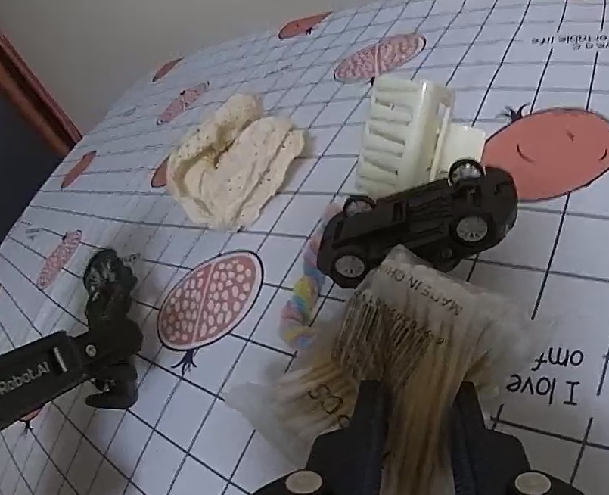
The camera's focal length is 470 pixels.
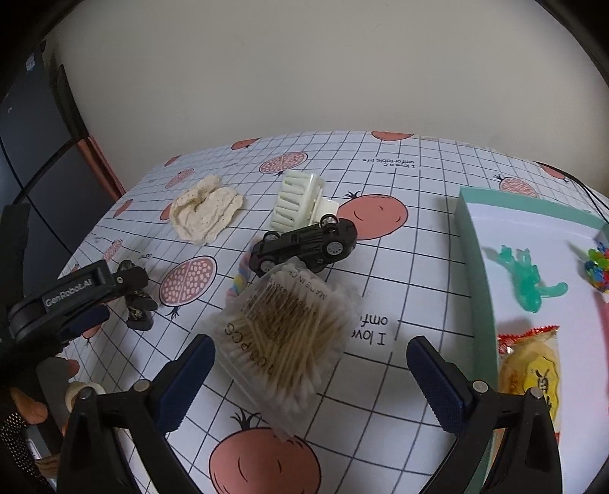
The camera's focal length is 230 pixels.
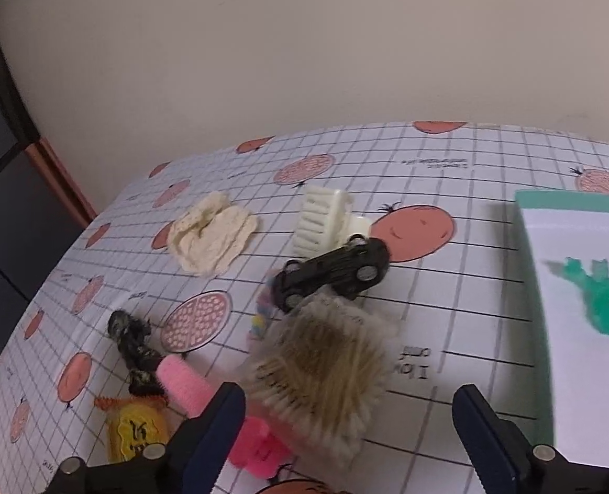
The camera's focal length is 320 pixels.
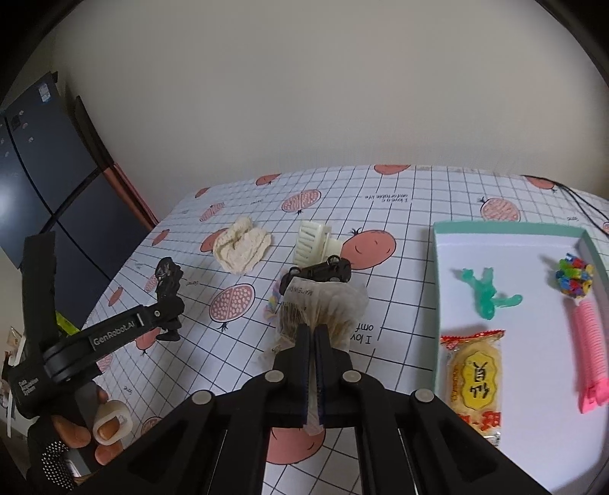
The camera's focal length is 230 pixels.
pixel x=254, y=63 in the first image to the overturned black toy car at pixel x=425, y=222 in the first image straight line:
14.6in
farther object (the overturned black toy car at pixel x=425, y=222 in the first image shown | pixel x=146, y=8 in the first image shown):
pixel x=146, y=8 in the first image shown
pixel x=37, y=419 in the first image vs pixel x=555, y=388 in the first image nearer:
pixel x=555, y=388 in the first image
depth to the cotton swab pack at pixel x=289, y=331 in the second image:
4.6in
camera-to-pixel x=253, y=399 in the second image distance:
4.5in
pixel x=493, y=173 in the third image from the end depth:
8.2in
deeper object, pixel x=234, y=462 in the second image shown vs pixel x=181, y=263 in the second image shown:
pixel x=181, y=263 in the second image shown
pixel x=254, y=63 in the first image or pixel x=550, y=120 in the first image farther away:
pixel x=254, y=63 in the first image
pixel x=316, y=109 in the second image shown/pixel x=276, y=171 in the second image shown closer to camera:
pixel x=276, y=171 in the second image shown
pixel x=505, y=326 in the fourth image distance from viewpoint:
5.9in
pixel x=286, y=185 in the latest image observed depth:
18.5in
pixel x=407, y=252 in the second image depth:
6.7in
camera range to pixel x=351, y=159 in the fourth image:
17.6in
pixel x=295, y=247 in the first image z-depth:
9.2in
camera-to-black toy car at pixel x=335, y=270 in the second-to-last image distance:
7.2in
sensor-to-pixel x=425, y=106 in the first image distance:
6.7in
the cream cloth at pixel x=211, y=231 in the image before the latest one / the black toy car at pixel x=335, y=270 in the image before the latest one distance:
5.6in
